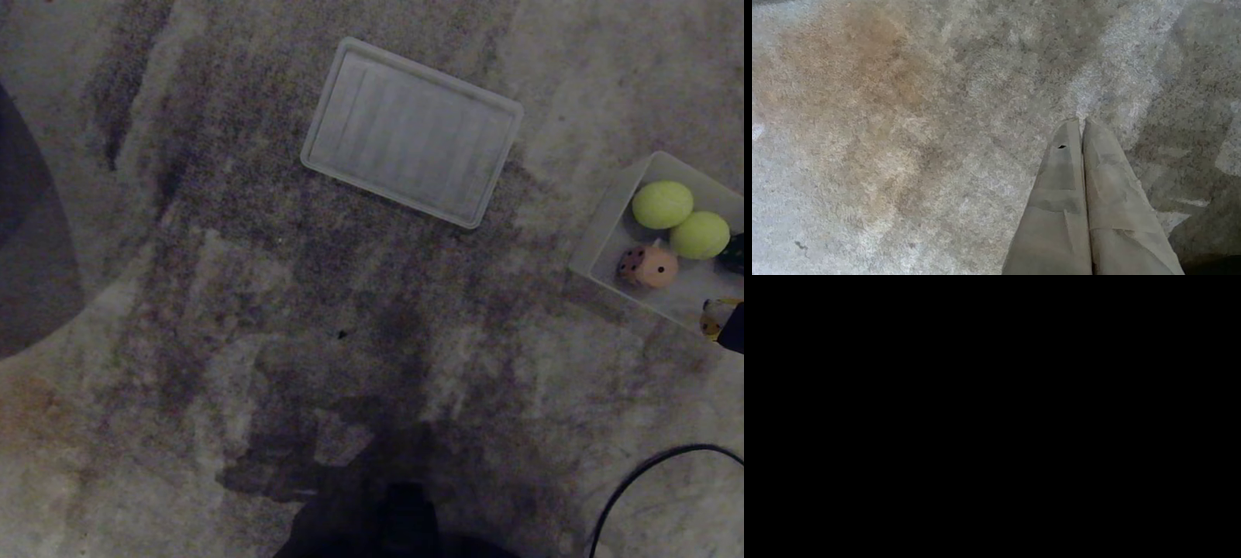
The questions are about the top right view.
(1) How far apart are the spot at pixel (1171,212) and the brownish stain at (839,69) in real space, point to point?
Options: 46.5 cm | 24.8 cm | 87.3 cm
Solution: 46.5 cm
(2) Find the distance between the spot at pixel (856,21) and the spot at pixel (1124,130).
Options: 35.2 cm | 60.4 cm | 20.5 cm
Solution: 35.2 cm
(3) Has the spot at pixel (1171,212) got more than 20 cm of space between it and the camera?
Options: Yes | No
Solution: Yes
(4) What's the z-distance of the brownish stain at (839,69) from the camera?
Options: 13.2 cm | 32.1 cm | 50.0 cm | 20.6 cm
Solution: 50.0 cm
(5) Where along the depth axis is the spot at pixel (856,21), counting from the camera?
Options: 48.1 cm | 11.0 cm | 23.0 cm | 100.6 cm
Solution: 48.1 cm
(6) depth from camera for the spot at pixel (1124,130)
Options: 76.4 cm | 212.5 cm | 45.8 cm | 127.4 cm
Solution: 45.8 cm
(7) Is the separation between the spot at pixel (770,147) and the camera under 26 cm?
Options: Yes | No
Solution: No
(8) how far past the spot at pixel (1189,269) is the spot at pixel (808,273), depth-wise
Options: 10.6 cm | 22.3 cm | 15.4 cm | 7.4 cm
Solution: 10.6 cm
